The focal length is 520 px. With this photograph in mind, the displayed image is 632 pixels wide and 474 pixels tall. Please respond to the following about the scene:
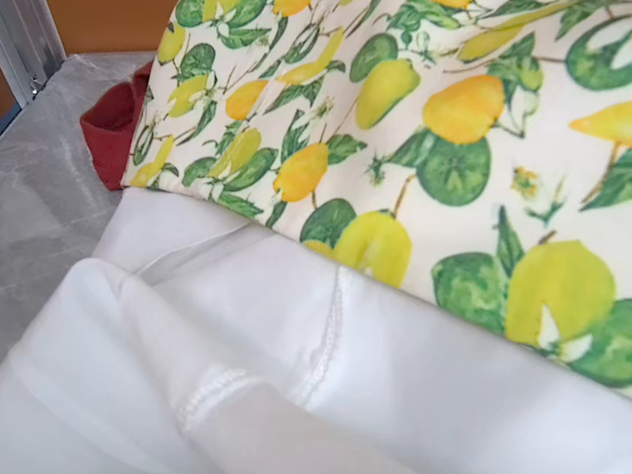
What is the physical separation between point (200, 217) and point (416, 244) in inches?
3.89

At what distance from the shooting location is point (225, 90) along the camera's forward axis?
23.7 cm

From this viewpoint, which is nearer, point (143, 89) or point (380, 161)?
point (380, 161)

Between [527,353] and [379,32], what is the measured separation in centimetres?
10.7

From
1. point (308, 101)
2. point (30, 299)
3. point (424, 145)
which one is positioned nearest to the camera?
point (424, 145)

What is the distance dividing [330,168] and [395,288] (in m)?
0.044

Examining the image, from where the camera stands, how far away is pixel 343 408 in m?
0.146

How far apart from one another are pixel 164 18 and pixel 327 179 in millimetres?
343

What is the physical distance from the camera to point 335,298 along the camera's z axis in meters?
0.154

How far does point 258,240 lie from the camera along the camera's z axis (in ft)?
0.576

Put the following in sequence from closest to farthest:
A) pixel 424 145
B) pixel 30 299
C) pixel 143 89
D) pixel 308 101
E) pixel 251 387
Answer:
pixel 251 387
pixel 424 145
pixel 308 101
pixel 30 299
pixel 143 89

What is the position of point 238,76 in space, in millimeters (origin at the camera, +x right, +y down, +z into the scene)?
(-36, -66, 239)

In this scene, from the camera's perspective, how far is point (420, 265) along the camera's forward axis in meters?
0.138

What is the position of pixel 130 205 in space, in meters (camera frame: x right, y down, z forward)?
(-0.083, -0.012, 0.229)

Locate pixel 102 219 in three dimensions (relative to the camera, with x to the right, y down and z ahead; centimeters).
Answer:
(-11.6, -0.8, 27.6)

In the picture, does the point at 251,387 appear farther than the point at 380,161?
No

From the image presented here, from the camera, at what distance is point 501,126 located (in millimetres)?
133

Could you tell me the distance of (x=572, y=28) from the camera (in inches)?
5.43

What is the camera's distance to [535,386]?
0.129 meters

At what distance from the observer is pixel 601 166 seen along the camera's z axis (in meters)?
0.124

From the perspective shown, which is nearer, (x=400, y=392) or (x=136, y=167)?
(x=400, y=392)

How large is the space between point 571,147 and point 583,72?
1.6cm

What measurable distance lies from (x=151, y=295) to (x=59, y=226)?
0.162 meters
